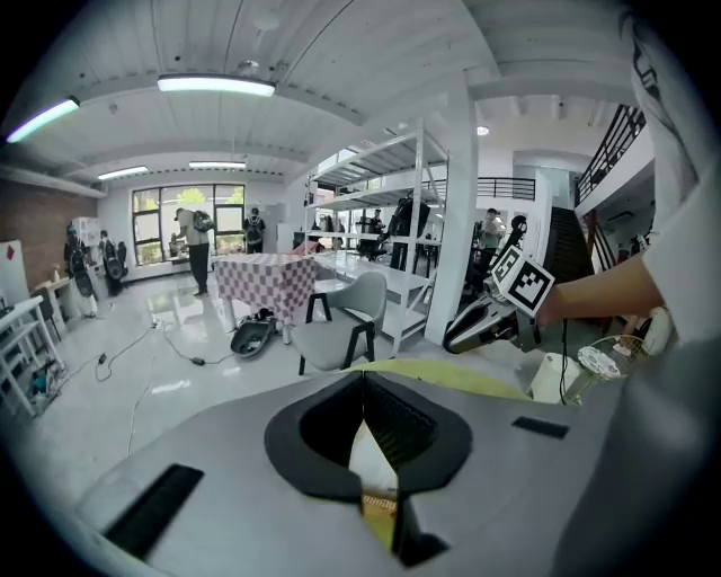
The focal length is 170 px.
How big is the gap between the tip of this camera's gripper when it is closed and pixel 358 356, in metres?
0.795

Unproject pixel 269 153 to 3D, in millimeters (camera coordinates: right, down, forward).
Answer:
(-1911, -2781, 2743)

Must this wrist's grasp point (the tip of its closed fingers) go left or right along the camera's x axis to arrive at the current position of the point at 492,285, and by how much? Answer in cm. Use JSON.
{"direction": "right", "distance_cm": 21.2}

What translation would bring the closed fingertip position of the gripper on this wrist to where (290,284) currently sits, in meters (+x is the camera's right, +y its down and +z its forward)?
(-0.632, -0.077, 1.305)

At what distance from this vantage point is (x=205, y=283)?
234.8 cm

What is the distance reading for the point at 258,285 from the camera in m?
1.337

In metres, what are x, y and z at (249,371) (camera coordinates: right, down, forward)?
(-0.884, 0.664, 1.119)

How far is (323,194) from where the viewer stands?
563.2cm

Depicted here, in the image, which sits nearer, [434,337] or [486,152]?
[434,337]

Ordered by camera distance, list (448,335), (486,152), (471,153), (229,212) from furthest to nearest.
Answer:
(486,152) > (229,212) > (471,153) > (448,335)

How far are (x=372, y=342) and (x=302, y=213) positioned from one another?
5.426m

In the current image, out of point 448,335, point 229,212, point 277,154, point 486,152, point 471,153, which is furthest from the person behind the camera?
point 486,152

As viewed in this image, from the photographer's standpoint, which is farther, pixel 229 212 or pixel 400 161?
pixel 229 212

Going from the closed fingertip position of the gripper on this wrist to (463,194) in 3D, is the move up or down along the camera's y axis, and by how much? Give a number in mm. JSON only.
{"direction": "up", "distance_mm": 852}

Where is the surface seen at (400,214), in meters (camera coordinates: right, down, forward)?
(0.288, -0.542, 1.195)

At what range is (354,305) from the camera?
1.127 m

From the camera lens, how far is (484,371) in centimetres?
126.1

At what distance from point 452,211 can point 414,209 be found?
0.460 meters

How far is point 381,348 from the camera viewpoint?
5.184 feet

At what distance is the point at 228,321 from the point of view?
1.719 metres

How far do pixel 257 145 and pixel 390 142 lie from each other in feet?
10.323

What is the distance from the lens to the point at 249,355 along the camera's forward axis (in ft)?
4.006

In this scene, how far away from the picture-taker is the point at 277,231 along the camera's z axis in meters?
4.580

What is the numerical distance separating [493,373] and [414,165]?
2.260 meters

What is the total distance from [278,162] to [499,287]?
16.908 ft

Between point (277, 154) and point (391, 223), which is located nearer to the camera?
point (391, 223)

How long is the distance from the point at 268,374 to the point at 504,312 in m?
1.452
